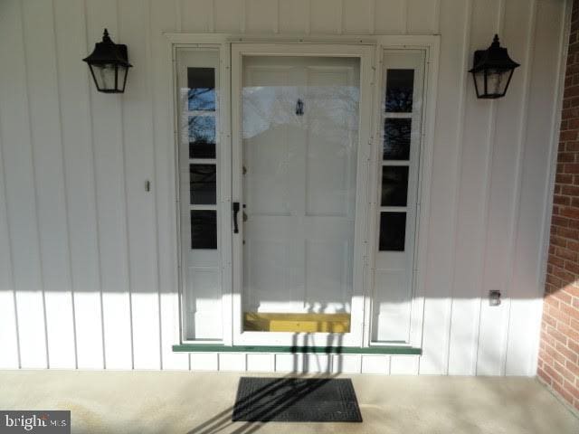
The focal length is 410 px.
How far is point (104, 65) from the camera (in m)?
2.389
